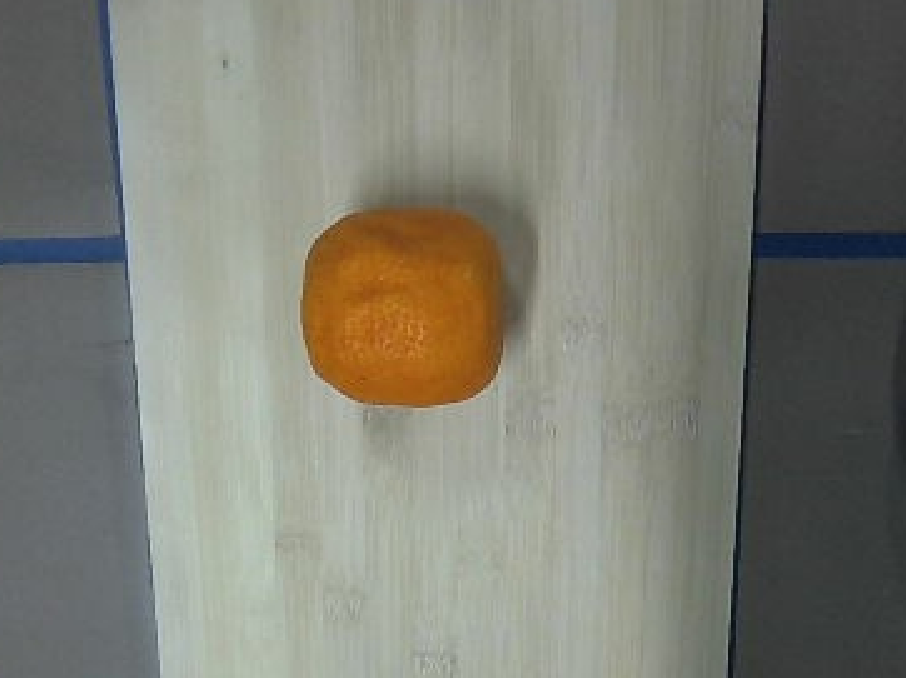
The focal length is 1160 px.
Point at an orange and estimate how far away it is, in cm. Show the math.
Location: (404, 303)
Edge pixels: (301, 307), (501, 307)
Apparent span = 501 − 301 = 200 px
Actual span ≈ 6.9 cm
Depth = focal length × actual span ÷ apparent span = 1160 × 6.9 ÷ 200 = 40.0 cm
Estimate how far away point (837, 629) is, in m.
0.488
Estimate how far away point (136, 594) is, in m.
0.500
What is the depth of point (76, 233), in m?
0.461
